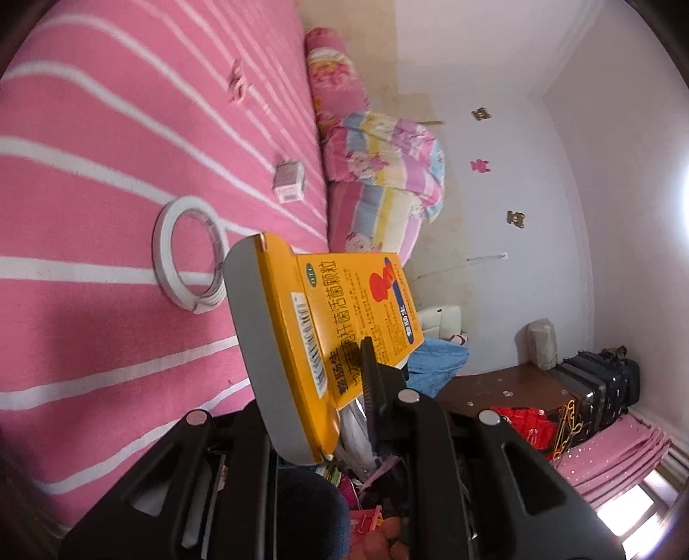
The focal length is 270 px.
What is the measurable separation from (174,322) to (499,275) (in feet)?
7.082

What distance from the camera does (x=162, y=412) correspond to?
156 mm

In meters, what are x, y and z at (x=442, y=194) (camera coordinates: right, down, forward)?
(0.370, -0.319, 0.898)

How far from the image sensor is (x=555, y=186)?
1721mm

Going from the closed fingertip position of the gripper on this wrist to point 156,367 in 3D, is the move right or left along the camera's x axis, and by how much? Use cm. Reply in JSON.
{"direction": "left", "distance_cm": 14.0}

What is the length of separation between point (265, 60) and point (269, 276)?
1.922 feet

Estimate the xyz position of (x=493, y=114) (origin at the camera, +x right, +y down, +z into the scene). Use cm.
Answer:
(140.9, -154.4, 181.2)

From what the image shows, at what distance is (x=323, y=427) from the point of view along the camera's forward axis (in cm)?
7.1

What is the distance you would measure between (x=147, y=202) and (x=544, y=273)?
243.7cm

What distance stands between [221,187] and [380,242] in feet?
1.911

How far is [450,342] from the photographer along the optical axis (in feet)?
4.555

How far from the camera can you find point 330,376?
0.102 meters

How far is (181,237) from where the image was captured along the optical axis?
0.198 m

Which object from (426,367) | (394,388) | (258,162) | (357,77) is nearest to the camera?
(394,388)

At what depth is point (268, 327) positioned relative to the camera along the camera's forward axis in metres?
0.067

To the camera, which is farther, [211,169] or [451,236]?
[451,236]

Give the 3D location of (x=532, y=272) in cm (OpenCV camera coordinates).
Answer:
(156.6, -6.4, 177.9)

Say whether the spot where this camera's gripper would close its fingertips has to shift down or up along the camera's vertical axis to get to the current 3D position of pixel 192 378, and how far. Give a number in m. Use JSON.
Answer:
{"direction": "down", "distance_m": 0.052}

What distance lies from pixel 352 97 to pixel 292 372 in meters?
1.058

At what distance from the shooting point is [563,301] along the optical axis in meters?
1.707

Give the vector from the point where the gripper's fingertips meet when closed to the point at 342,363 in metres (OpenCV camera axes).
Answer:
(0.000, 0.001, -0.019)

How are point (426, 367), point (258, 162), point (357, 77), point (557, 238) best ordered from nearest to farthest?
point (258, 162) → point (357, 77) → point (426, 367) → point (557, 238)

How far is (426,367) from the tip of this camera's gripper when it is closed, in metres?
1.418

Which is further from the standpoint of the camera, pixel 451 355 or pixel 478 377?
pixel 478 377

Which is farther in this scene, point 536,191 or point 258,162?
point 536,191

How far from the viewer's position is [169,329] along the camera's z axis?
176 millimetres

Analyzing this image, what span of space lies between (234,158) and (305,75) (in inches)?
29.91
